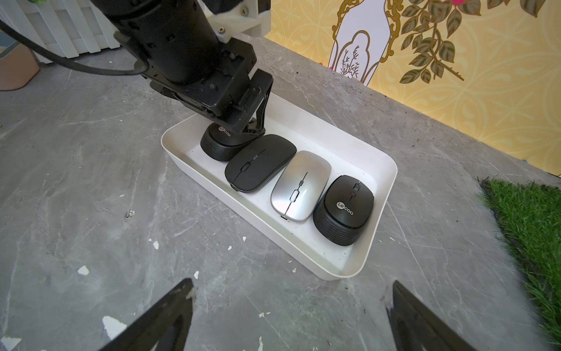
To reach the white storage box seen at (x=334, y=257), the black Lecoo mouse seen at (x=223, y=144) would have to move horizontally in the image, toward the right.
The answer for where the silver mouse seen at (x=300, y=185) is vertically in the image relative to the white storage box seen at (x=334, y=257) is up.
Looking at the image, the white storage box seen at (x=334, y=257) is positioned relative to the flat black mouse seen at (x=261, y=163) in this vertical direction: down.
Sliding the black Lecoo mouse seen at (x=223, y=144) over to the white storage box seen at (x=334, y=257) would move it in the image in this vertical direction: down.
